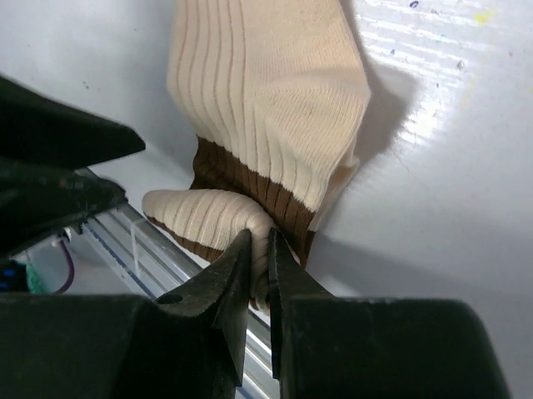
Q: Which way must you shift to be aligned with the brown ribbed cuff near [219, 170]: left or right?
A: left
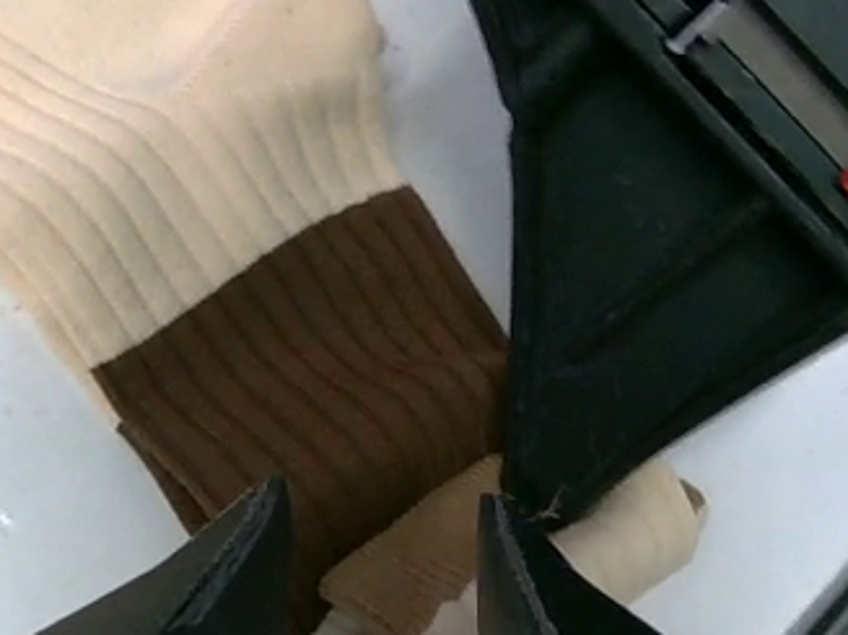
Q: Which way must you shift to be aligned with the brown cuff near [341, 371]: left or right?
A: left
